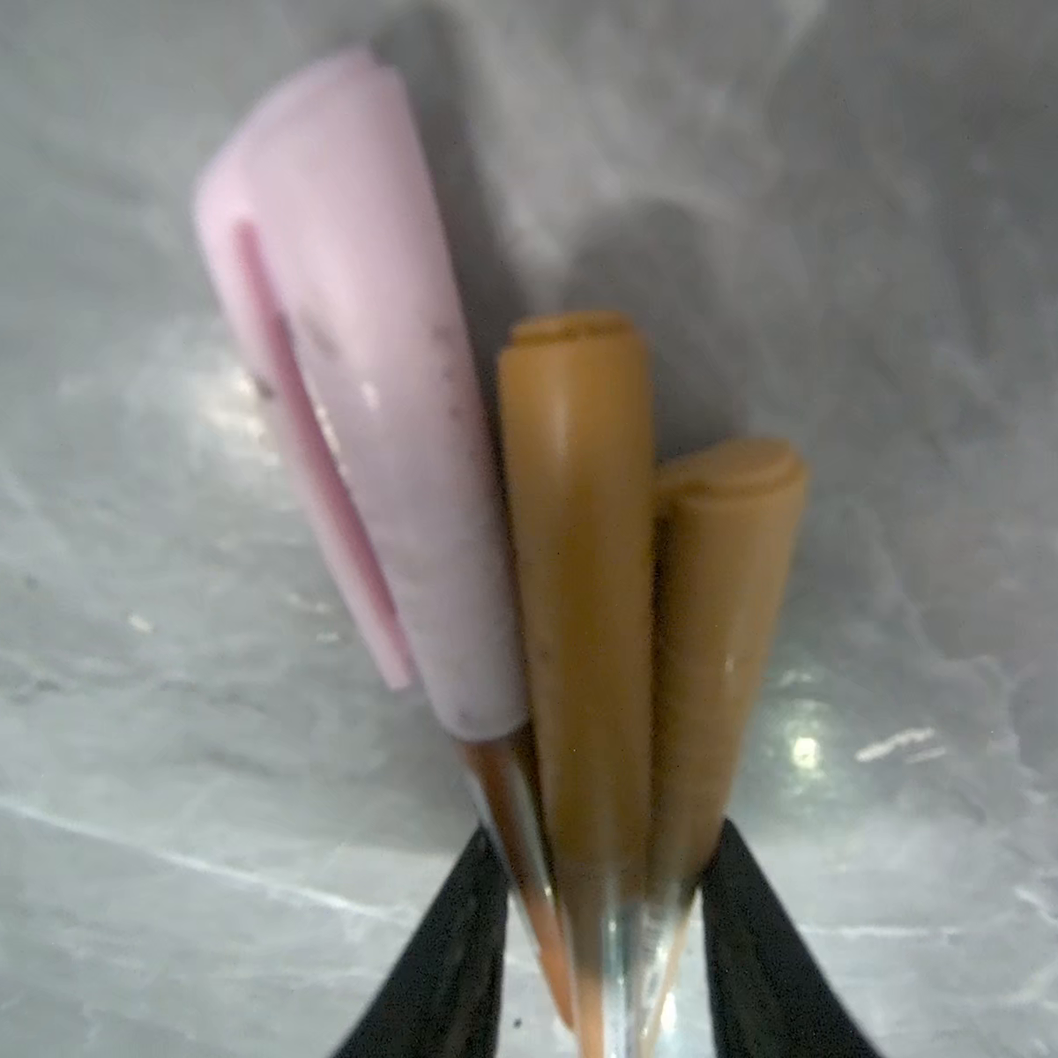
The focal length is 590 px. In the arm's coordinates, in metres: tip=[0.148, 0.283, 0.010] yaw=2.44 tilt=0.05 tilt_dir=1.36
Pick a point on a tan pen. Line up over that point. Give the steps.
Tan pen: pixel (595, 846)
Spot straight below the gripper: (595, 850)
Error right in the picture: about 0.000 m
Error up in the picture: about 0.025 m
Picture right, in the arm's axes = (cos(yaw), sin(yaw)) = (cos(2.44), sin(2.44)) = (-0.764, 0.645)
Picture up, in the arm's axes = (-sin(yaw), cos(yaw)) = (-0.645, -0.764)
Move = error right * picture right + error up * picture up = 0.000 * (-0.764, 0.645) + 0.025 * (-0.645, -0.764) = (-0.016, -0.019) m
Goal = tip + move = (0.148, 0.283) + (-0.016, -0.019) = (0.132, 0.264) m
Distance to move = sqrt((-0.016)^2 + (-0.019)^2) = 0.025 m
Already lined up (within 0.02 m)? 0.025 >= 0.02, so no
